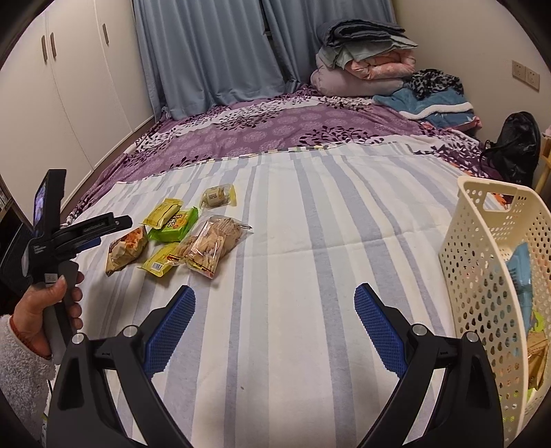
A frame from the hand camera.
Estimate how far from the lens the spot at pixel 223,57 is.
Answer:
approx. 40.4 inches
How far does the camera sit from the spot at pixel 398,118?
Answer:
approx. 30.3 inches
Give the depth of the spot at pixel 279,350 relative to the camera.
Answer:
approx. 6.9 inches
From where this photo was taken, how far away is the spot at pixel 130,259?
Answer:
approx. 11.3 inches
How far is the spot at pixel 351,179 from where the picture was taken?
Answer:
approx. 14.3 inches
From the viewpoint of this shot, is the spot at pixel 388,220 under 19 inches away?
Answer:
yes
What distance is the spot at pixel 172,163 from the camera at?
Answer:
approx. 29.2 inches
